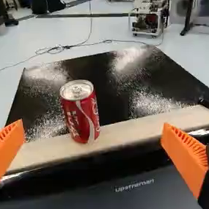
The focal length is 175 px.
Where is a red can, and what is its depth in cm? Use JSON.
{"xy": [80, 110], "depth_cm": 27.1}
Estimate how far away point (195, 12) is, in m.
3.065
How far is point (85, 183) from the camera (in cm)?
29.5
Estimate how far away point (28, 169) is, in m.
0.296
